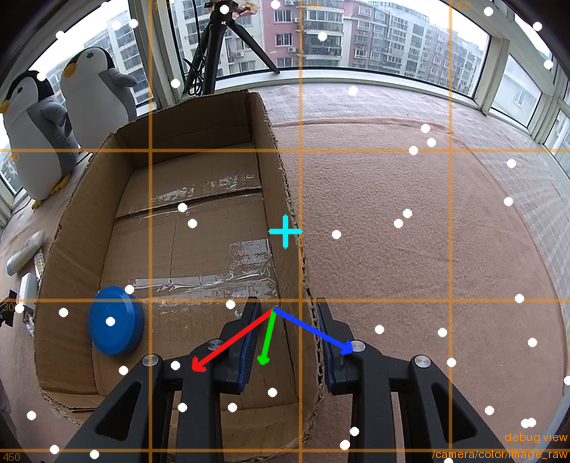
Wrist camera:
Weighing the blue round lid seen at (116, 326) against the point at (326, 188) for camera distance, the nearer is the blue round lid seen at (116, 326).
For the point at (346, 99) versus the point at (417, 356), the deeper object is the point at (346, 99).
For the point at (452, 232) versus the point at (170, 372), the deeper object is the point at (452, 232).
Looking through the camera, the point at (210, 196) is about 7.1 inches away.
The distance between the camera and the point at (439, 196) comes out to 7.1 inches.
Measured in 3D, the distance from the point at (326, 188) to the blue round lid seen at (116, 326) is 7.7 inches.
